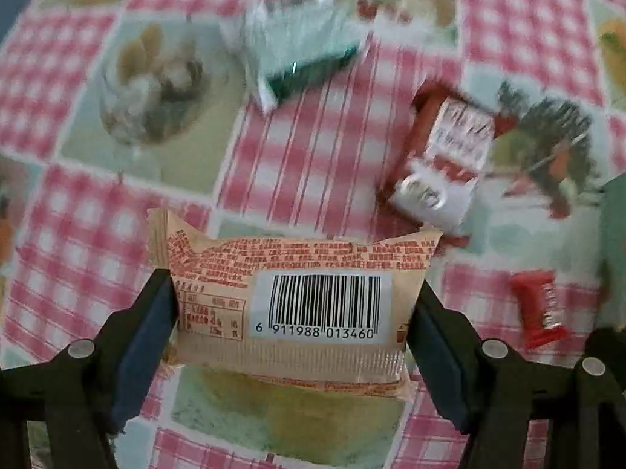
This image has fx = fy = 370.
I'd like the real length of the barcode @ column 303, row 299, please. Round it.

Looks like 3 cm.

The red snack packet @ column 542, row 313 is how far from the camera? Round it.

It's 16 cm away.

